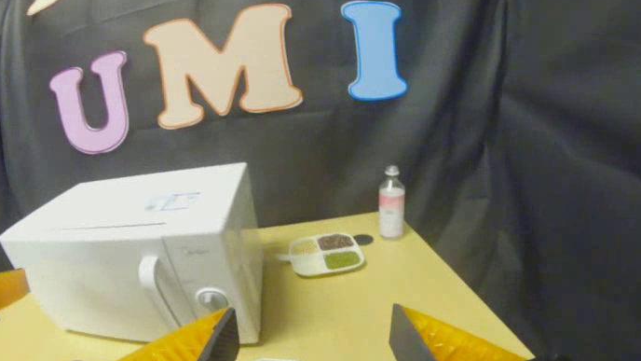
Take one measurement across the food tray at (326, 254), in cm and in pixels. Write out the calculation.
True size ≈ 16.7 cm
Opposite edges: (286, 260), (360, 249)
Apparent size = √((360 - 286)² + (260 - 249)²) = 75 px
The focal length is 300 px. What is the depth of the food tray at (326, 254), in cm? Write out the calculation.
Distance = focal length × true size / apparent size = 300 × 16.7 / 75 = 66.8 cm
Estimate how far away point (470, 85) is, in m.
0.702
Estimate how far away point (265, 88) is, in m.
0.691
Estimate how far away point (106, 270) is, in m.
0.338
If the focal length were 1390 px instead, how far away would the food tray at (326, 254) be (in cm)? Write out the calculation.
Distance = focal length × true size / apparent size = 1390 × 16.7 / 75 = 309.5 cm
